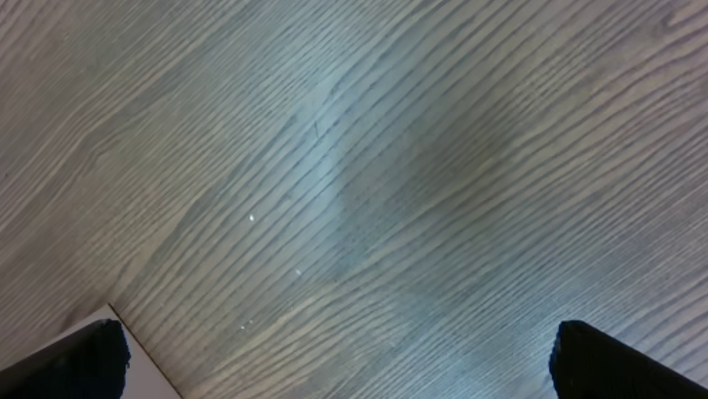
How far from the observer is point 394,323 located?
1.208 ft

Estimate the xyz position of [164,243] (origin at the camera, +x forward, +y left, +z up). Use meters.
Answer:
(0.373, 0.160, -0.037)

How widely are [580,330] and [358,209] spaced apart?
10.64 inches

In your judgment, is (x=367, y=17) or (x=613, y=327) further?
(x=613, y=327)

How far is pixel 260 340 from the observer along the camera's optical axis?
0.380 metres

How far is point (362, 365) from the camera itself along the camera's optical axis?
14.83 inches

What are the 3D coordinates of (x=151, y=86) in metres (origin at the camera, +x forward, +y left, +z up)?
(0.351, 0.165, 0.092)

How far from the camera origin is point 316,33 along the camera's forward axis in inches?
13.18

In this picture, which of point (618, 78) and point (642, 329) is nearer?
point (618, 78)

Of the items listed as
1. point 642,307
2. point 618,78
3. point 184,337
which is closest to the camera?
point 618,78

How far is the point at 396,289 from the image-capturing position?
364 mm

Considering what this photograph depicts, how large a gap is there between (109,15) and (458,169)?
303mm

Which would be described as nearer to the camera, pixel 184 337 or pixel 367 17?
pixel 367 17

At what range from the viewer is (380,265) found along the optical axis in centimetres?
36.1

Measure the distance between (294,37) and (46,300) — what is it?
0.321 m

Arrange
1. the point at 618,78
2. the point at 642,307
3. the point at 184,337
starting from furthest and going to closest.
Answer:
the point at 184,337 → the point at 642,307 → the point at 618,78

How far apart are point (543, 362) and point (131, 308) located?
34.6cm

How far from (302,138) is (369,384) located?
0.210 m

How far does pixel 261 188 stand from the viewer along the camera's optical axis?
35.8 cm

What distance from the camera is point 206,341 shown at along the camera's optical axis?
0.385 meters

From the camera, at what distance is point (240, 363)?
0.385 m

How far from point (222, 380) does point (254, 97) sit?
244mm

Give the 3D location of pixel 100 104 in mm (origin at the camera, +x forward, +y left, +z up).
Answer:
(357, 211, 79)
